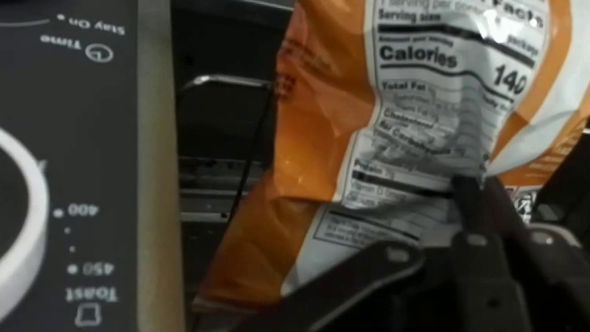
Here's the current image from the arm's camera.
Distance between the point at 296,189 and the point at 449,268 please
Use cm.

approximately 5.5 cm

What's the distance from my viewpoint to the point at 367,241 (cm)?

approximately 16.7 cm

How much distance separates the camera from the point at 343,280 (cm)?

approximately 11.1 cm

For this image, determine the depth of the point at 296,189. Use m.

approximately 0.162 m

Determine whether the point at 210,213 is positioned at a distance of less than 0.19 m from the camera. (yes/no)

no

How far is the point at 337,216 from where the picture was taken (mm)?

approximately 165 mm

